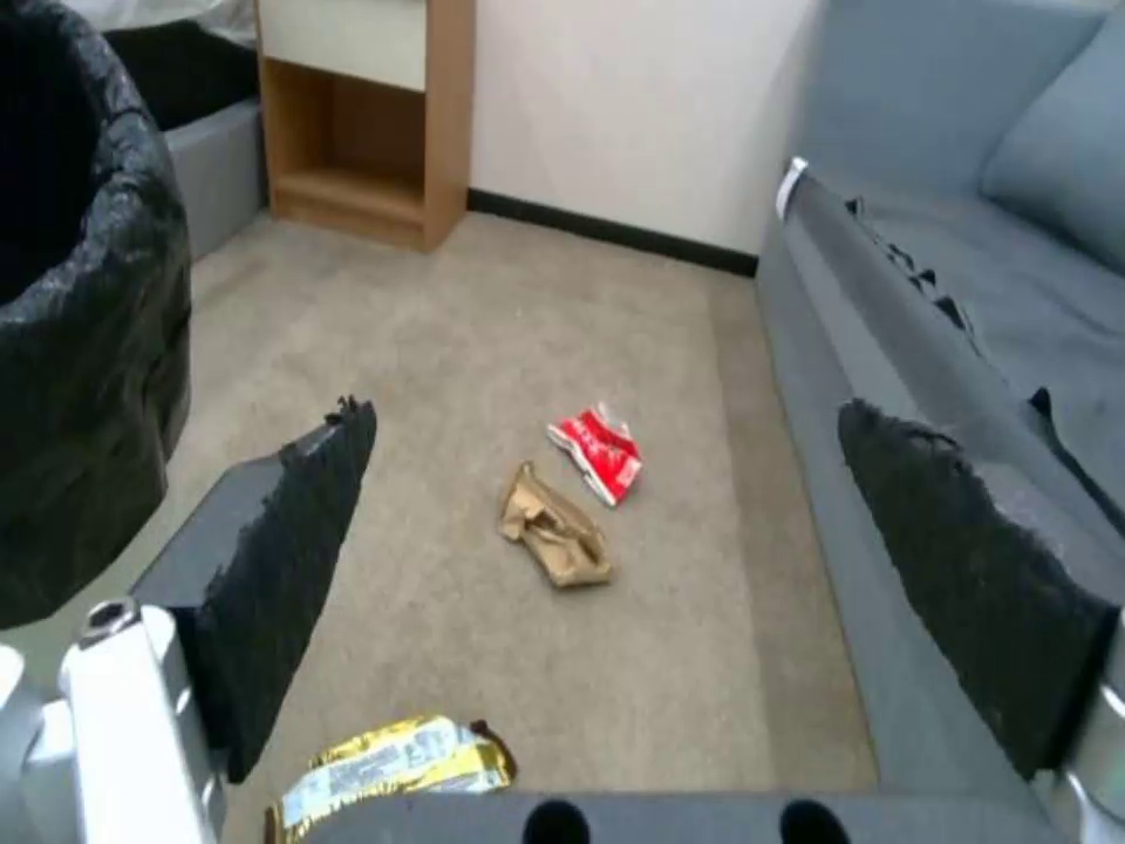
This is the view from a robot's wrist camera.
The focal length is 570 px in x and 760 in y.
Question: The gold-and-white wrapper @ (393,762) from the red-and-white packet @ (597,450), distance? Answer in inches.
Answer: 18.1 in.

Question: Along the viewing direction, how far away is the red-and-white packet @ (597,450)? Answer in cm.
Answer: 87.1 cm.

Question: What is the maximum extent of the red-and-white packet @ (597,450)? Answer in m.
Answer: 0.145 m.

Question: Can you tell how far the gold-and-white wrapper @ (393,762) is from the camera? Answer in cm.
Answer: 50.6 cm.

